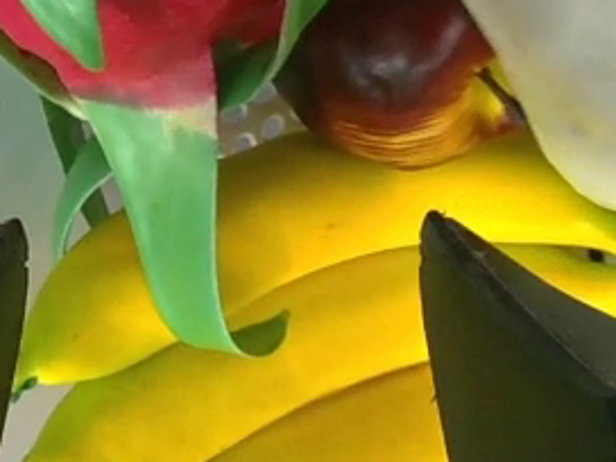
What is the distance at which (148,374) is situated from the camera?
0.690 feet

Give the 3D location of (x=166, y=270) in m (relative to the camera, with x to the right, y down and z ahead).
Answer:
(-0.031, 0.008, 0.192)

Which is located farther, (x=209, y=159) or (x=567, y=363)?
(x=209, y=159)

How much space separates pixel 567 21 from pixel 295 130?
11.8 centimetres

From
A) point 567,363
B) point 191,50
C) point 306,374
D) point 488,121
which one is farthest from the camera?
point 306,374

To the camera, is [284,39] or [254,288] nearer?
[284,39]

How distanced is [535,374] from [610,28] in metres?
0.058

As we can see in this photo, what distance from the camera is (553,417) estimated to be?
9.3 centimetres

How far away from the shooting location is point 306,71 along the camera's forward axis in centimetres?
19.9

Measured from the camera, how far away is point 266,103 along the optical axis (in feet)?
0.770

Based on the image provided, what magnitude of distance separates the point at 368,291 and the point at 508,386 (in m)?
0.136

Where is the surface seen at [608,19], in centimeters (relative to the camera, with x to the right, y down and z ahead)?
(4.3, -3.0, 12.8)

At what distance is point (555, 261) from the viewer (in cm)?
24.6

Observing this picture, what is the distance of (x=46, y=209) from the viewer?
0.234 m

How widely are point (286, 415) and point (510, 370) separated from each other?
140 mm

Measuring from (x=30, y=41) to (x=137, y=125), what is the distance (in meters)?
0.028

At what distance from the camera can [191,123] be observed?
171 mm

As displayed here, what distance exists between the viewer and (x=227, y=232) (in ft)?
0.714

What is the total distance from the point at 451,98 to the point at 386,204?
0.161 ft

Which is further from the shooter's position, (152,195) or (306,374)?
(306,374)

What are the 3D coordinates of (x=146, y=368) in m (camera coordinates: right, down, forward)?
(-0.038, 0.032, 0.211)

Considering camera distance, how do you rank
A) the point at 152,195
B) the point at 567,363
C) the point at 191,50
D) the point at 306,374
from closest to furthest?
the point at 567,363 → the point at 191,50 → the point at 152,195 → the point at 306,374

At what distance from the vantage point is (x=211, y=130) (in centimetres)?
17.1
